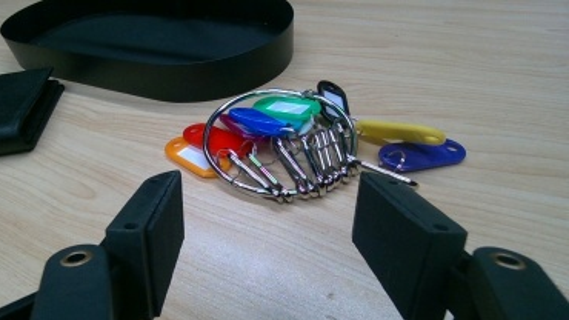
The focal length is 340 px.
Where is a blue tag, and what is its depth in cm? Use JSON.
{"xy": [405, 157], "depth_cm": 17.6}
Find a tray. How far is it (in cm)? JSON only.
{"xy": [179, 51], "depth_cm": 30.7}
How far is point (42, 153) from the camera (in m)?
0.22
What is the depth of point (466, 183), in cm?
16.9
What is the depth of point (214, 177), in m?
0.19
